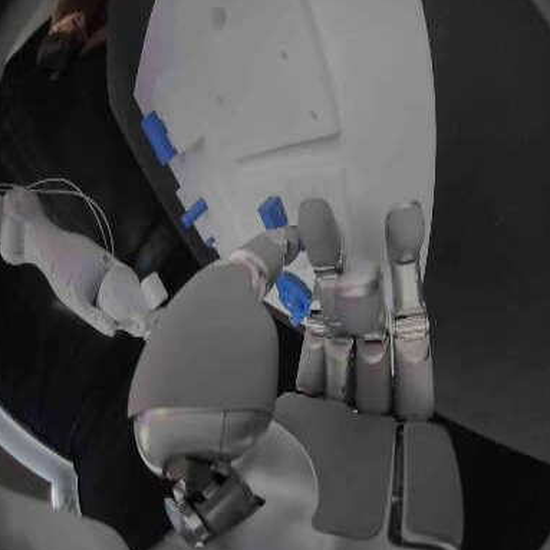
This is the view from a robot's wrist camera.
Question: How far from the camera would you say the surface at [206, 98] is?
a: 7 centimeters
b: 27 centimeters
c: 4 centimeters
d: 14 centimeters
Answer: d: 14 centimeters

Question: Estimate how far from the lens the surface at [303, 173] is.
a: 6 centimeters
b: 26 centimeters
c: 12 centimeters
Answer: c: 12 centimeters

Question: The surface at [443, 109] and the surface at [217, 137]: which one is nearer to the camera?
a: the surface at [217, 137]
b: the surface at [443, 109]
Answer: b: the surface at [443, 109]

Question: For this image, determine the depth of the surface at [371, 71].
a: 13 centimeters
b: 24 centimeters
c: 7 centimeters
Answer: c: 7 centimeters

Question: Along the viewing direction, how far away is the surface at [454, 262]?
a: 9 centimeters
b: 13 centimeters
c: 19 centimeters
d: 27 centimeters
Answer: a: 9 centimeters

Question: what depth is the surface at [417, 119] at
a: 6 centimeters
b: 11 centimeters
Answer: a: 6 centimeters

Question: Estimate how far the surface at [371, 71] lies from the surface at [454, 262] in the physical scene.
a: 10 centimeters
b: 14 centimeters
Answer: a: 10 centimeters

